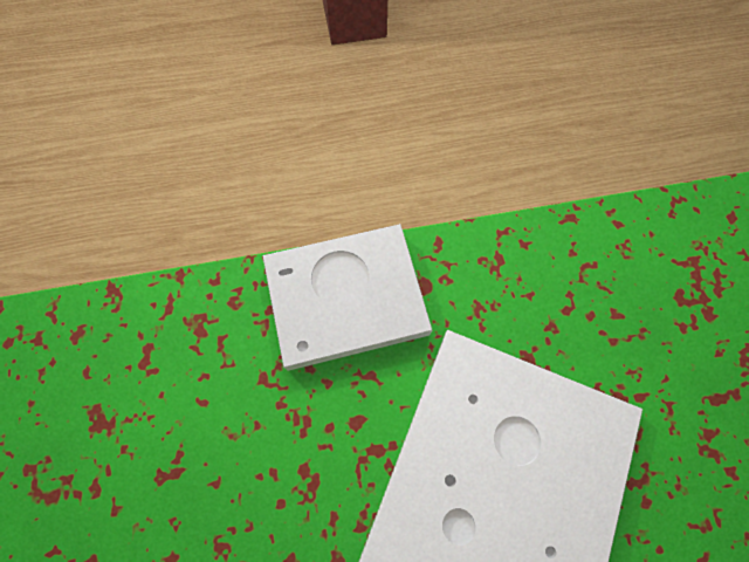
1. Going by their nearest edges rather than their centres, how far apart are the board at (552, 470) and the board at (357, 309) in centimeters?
approximately 1.0 cm
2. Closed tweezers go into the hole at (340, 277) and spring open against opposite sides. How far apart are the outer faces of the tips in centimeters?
approximately 4.0 cm
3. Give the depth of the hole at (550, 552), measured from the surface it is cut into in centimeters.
approximately 0.4 cm
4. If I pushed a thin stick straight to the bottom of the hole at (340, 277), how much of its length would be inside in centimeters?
approximately 0.3 cm
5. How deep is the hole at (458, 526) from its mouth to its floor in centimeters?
approximately 0.5 cm
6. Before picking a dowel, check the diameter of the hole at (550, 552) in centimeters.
approximately 0.6 cm
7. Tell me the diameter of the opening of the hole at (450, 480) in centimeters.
approximately 0.7 cm
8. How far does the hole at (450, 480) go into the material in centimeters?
approximately 0.7 cm
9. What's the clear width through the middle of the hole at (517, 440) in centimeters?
approximately 2.9 cm
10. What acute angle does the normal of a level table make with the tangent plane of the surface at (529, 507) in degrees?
approximately 90 degrees
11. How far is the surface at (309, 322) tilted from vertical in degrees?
approximately 90 degrees
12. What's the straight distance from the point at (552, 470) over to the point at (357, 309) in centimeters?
approximately 15.6 cm
